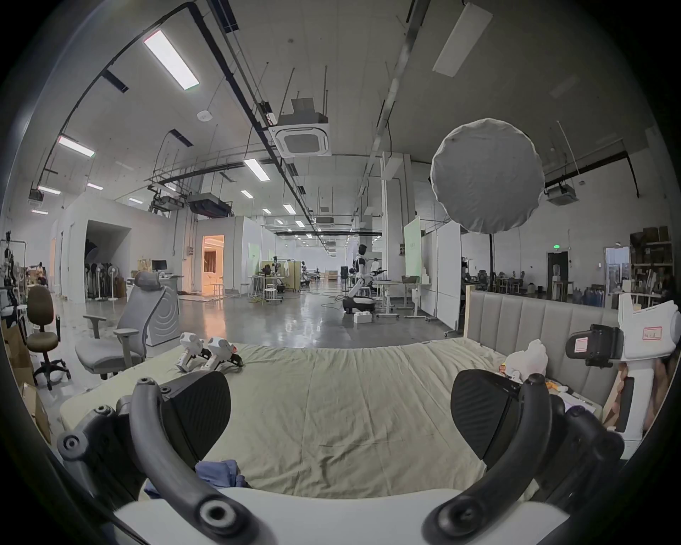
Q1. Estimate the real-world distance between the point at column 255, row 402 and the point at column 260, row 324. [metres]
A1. Around 3.10 m, point to point.

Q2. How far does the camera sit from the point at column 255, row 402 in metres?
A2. Roughly 0.60 m.

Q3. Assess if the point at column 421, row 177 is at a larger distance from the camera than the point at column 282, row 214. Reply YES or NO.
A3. NO

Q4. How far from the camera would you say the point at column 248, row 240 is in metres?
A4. 6.90 m from the camera.

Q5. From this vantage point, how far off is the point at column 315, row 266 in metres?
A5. Its depth is about 7.85 m.

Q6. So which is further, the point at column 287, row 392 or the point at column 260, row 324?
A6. I'd go with the point at column 260, row 324.

